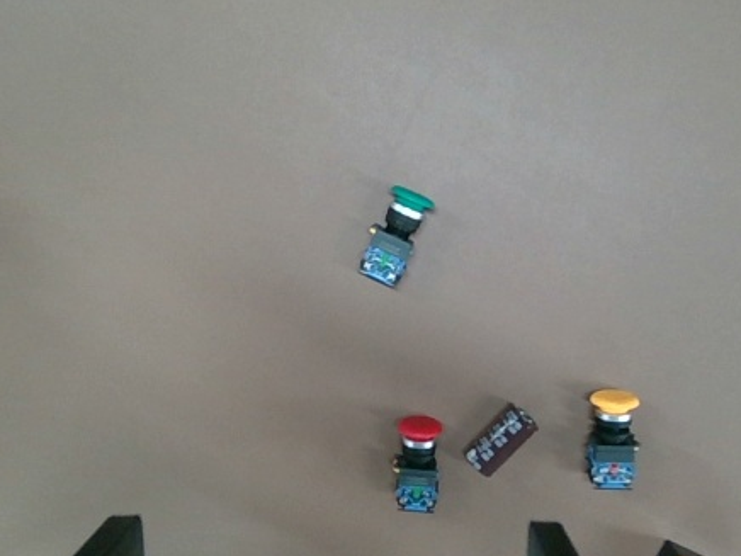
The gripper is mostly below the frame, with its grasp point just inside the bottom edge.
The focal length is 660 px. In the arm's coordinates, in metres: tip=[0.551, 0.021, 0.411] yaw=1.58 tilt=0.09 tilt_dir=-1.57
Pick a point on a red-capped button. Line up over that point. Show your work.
Red-capped button: at (417, 427)
Where the gripper would land: (412, 312)
Error right in the picture ~ 0.005 m
Error up in the picture ~ -0.096 m
Picture right, in the arm's axes = (cos(yaw), sin(yaw)) = (cos(1.58), sin(1.58)) = (-0.009, 1.000)
Picture up, in the arm's axes = (-sin(yaw), cos(yaw)) = (-1.000, -0.009)
Move = error right * picture right + error up * picture up = 0.005 * (-0.009, 1.000) + (-0.096) * (-1.000, -0.009) = (0.096, 0.006) m
Target = tip + move = (0.551, 0.021) + (0.096, 0.006) = (0.647, 0.027) m
Length of the move = sqrt(0.096**2 + 0.006**2) = 0.096 m
Lined up before the move (within 0.02 m)? 0.096 >= 0.02, so no
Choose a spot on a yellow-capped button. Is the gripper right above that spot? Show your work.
Yellow-capped button: at (612, 402)
Where the gripper would land: (412, 312)
Error right in the picture ~ 0.166 m
Error up in the picture ~ -0.072 m
Picture right, in the arm's axes = (cos(yaw), sin(yaw)) = (cos(1.58), sin(1.58)) = (-0.009, 1.000)
Picture up, in the arm's axes = (-sin(yaw), cos(yaw)) = (-1.000, -0.009)
Move = error right * picture right + error up * picture up = 0.166 * (-0.009, 1.000) + (-0.072) * (-1.000, -0.009) = (0.071, 0.167) m
Target = tip + move = (0.551, 0.021) + (0.071, 0.167) = (0.622, 0.188) m
Length of the move = sqrt(0.071**2 + 0.167**2) = 0.181 m
Lined up (within 0.02 m)? 0.181 >= 0.02, so no
